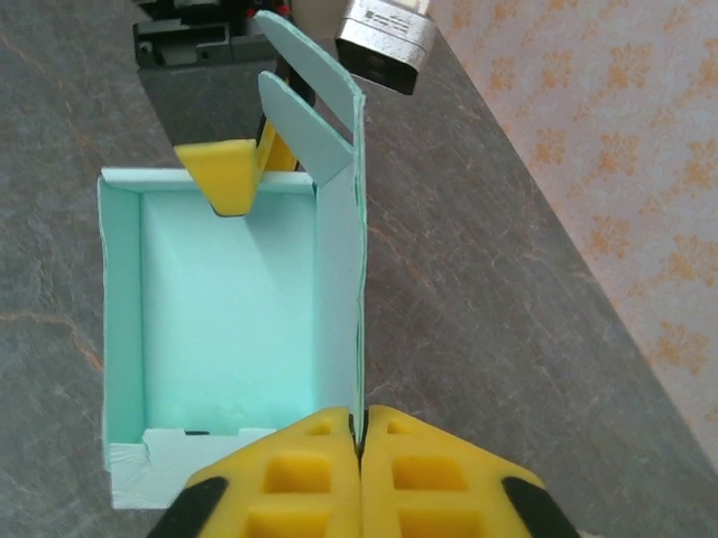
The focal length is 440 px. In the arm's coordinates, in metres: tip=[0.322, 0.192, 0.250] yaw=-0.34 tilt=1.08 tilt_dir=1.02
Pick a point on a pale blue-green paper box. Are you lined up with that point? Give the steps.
Pale blue-green paper box: pixel (236, 314)
Going straight down, the gripper lands at: (228, 512)
Error right in the image ≈ -0.024 m
Error up in the image ≈ 0.074 m
Image right, in the arm's axes = (cos(yaw), sin(yaw)) = (cos(-0.34), sin(-0.34)) = (0.943, -0.333)
Image up, in the arm's axes = (-sin(yaw), cos(yaw)) = (0.333, 0.943)
Move = error right × image right + error up × image up = -0.024 × (0.943, -0.333) + 0.074 × (0.333, 0.943) = (0.002, 0.078) m
New position = tip + move = (0.322, 0.192) + (0.002, 0.078) = (0.324, 0.270) m
Length of the move = √(0.002² + 0.078²) = 0.078 m
Lined up (within 0.02 m)? 0.078 ≥ 0.02, so no
